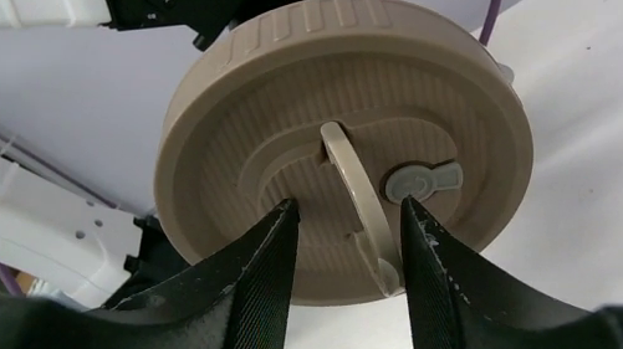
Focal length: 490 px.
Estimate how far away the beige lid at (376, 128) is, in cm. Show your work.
Actual size ≈ 10.5 cm
Edges: (166, 231), (498, 70)
Size in pixels = √((498 − 166)² + (231 − 70)²) = 369 px
Depth = focal length × actual size ÷ size in pixels = 490 × 10.5 ÷ 369 = 13.9 cm
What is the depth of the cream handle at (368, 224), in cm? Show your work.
Actual size ≈ 5.2 cm
Edges: (333, 122), (393, 294)
Size in pixels = √((393 − 333)² + (294 − 122)²) = 182 px
Depth = focal length × actual size ÷ size in pixels = 490 × 5.2 ÷ 182 = 14.0 cm
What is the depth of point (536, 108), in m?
0.435
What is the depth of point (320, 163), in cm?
13.8
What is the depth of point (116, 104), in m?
0.661
